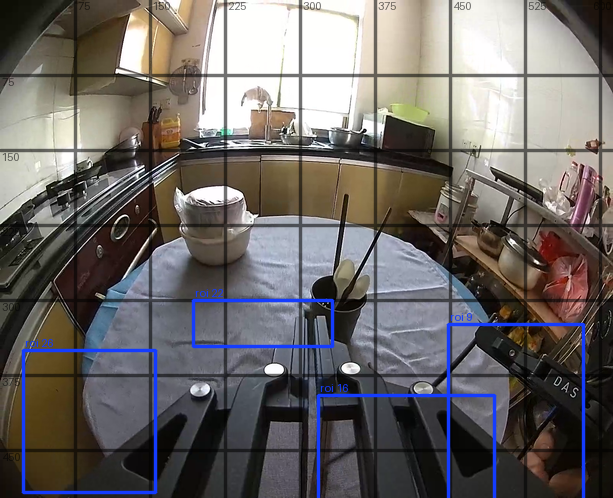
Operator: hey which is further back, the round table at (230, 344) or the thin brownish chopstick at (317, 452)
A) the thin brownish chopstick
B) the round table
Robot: B)
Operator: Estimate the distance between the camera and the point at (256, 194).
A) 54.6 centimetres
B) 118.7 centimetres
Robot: B)
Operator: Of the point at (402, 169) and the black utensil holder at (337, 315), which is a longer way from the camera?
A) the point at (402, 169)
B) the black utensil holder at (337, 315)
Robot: A)
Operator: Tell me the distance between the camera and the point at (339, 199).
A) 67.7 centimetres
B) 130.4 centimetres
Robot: B)
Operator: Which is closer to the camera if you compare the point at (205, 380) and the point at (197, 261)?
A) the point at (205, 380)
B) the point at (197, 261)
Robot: A)
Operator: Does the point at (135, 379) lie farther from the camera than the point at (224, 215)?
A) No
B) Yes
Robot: A)
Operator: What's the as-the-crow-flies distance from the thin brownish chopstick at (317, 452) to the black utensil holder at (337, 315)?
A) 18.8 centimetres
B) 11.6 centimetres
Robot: A)
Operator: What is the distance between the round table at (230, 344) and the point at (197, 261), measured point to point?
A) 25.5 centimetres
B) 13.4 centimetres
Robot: A)
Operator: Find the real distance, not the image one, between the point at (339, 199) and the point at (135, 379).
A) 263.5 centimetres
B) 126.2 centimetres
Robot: B)
